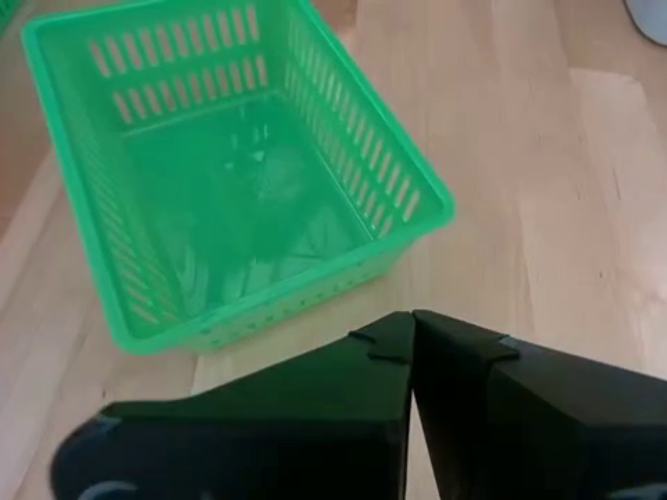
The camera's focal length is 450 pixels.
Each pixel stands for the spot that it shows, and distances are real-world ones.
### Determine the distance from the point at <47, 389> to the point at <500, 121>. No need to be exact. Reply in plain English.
Measured in 3D, the distance from the point at <47, 389> to the point at <500, 121> is 272mm.

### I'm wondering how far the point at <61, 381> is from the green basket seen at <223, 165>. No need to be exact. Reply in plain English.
The segment joining the green basket seen at <223, 165> and the point at <61, 381> has a length of 123mm.

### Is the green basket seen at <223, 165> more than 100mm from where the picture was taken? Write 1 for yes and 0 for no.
1

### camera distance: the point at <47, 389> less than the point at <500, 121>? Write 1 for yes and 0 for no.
1

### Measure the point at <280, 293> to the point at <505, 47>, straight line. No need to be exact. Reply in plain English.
Going straight from the point at <280, 293> to the point at <505, 47> covers 270mm.

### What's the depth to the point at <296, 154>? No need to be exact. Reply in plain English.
In camera coordinates, the point at <296, 154> has a depth of 249mm.

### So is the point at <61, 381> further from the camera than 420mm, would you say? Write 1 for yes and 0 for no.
0

